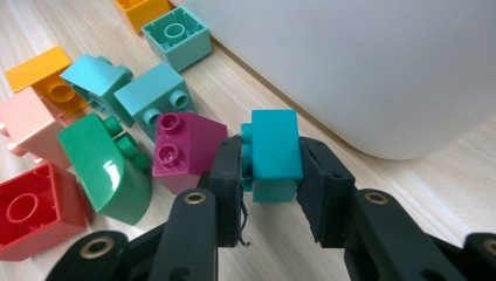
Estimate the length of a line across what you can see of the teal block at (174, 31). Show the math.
True span: about 3.6 cm
Edge pixels: (164, 15), (194, 62)
Span in pixels = sqrt((194 - 164)^2 + (62 - 15)^2) = 56 px
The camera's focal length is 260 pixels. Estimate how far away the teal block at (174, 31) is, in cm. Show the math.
Distance from the camera = focal length * true span / span in pixels = 260 * 3.6 / 56 = 16.7 cm
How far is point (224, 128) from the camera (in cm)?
13.3
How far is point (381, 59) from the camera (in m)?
0.08
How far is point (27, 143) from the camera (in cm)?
11.8
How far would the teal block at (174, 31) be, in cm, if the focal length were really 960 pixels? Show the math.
Distance from the camera = focal length * true span / span in pixels = 960 * 3.6 / 56 = 61.7 cm
